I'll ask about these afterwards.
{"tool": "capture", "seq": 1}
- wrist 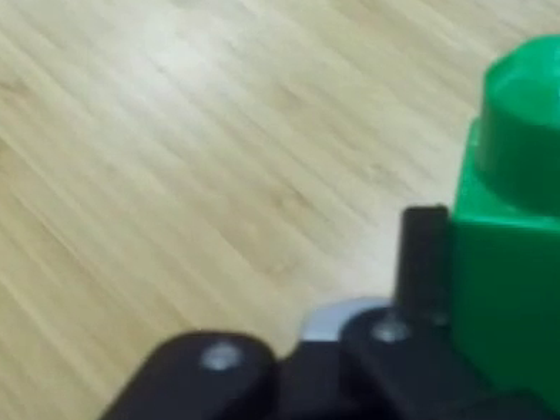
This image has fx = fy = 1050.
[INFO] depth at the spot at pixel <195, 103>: 11.5 inches.
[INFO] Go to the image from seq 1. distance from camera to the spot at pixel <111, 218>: 10.3 inches.
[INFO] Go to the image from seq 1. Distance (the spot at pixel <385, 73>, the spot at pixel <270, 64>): 1.3 inches.
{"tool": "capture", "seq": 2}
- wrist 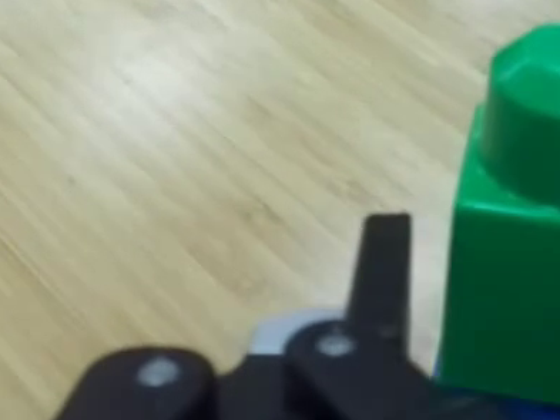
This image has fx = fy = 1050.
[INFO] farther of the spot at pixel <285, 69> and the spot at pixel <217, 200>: The spot at pixel <285, 69>.
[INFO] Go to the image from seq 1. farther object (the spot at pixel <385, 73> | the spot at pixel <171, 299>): The spot at pixel <385, 73>.
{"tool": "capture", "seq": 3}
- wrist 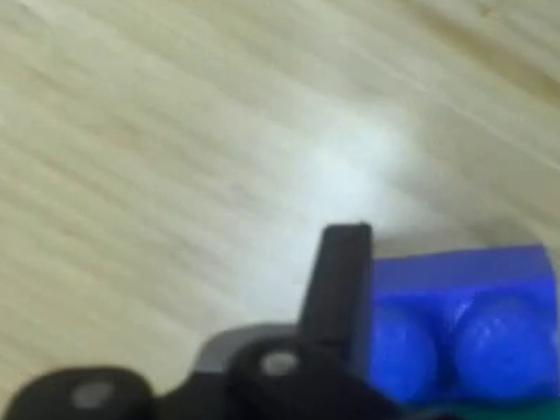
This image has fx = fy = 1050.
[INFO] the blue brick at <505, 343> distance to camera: 10.6 inches.
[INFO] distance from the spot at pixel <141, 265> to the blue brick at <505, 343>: 4.9 inches.
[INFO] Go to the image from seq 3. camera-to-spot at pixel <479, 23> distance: 12.0 inches.
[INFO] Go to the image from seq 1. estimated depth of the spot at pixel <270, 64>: 12.0 inches.
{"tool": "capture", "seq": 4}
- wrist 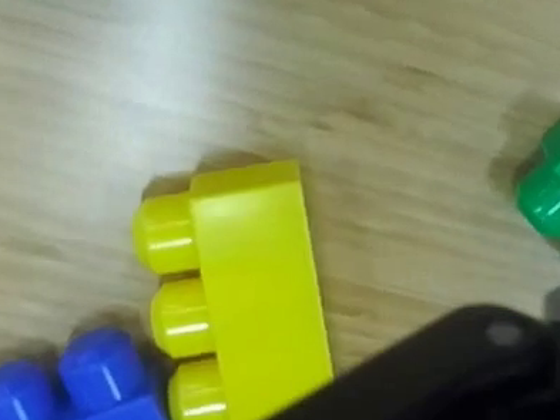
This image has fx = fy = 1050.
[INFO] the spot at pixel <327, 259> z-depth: 15.5 inches.
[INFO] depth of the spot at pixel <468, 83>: 14.6 inches.
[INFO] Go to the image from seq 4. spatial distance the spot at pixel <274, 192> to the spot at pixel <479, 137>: 3.2 inches.
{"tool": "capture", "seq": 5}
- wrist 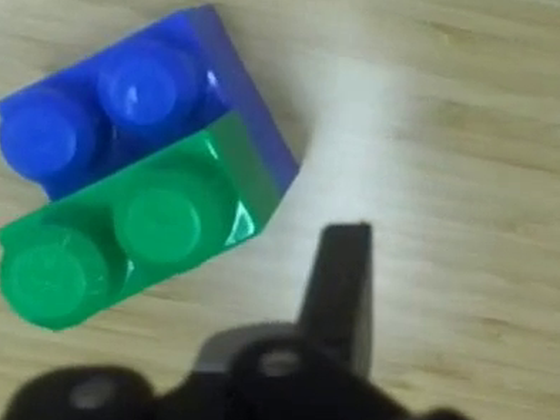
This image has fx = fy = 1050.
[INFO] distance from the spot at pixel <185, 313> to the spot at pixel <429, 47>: 4.8 inches.
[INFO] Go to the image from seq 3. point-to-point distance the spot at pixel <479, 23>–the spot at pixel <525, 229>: 2.6 inches.
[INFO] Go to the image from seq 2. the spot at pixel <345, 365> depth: 4.6 inches.
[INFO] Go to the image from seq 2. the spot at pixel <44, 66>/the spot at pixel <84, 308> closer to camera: The spot at pixel <84, 308>.
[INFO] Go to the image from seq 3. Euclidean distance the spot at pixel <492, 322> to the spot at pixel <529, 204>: 2.2 inches.
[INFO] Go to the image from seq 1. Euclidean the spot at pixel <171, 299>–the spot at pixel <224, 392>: 5.3 inches.
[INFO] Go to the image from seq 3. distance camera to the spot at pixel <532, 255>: 12.0 inches.
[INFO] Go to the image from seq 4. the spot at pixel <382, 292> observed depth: 15.6 inches.
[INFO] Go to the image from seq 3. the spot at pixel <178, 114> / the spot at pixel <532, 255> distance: 4.5 inches.
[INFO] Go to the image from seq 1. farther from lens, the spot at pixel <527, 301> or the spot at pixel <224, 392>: The spot at pixel <527, 301>.
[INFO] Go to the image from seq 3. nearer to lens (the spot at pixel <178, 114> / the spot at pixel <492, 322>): The spot at pixel <492, 322>.
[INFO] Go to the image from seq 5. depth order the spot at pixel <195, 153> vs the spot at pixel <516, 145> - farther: The spot at pixel <516, 145>.
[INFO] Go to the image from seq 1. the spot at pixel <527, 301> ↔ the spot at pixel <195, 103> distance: 6.2 inches.
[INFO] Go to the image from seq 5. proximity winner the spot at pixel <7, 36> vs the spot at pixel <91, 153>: The spot at pixel <91, 153>.
